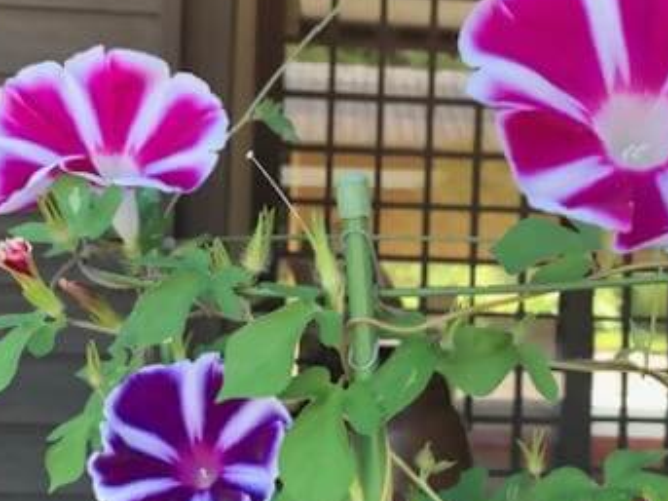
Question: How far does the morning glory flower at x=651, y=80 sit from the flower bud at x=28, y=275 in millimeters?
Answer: 207

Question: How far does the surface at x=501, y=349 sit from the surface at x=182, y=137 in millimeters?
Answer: 123

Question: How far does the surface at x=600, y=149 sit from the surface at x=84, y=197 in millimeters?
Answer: 164

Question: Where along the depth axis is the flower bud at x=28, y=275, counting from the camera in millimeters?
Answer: 563

